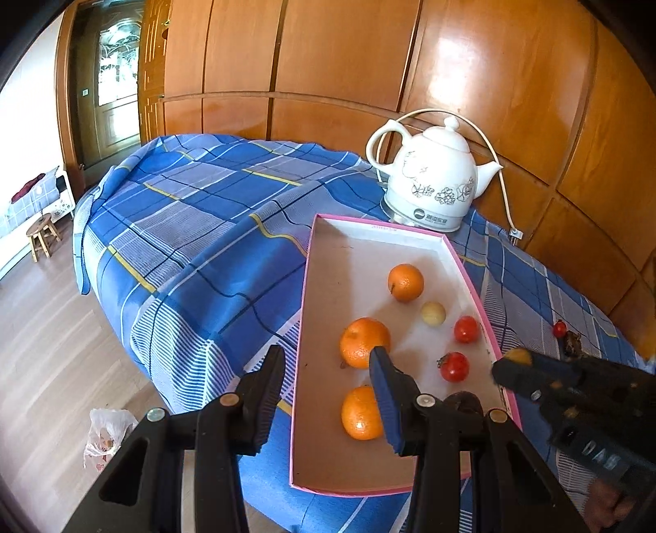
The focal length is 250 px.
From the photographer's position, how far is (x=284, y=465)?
14.2 cm

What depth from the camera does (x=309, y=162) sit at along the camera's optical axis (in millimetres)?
548

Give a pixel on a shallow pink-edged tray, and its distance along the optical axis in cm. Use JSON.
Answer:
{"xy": [324, 287], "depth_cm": 26.6}

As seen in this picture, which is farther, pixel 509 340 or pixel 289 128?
pixel 289 128

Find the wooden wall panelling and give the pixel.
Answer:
(336, 66)

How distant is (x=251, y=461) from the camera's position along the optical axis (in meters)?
0.142

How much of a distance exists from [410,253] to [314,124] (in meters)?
0.488

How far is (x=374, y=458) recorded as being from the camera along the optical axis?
0.489 feet

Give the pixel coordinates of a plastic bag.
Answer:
(108, 437)

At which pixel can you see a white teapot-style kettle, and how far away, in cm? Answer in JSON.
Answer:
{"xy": [431, 181], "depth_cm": 32.6}

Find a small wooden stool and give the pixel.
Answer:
[42, 234]

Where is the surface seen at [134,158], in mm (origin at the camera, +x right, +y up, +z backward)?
(-482, 321, -438)

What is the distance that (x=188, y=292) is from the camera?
8.73 inches

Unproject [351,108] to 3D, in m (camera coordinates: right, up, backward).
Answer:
(0.063, 0.438, -0.510)

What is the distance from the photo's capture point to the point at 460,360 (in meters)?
0.192

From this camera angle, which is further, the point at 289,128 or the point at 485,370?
the point at 289,128

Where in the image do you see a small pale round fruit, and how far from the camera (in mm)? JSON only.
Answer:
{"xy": [433, 314], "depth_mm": 233}

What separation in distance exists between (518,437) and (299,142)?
0.759m

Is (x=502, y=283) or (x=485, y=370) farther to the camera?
(x=502, y=283)

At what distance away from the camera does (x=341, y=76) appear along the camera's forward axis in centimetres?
45.8

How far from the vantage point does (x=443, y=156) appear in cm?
30.7

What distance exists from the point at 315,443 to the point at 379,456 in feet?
0.158

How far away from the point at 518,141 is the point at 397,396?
56.8 cm
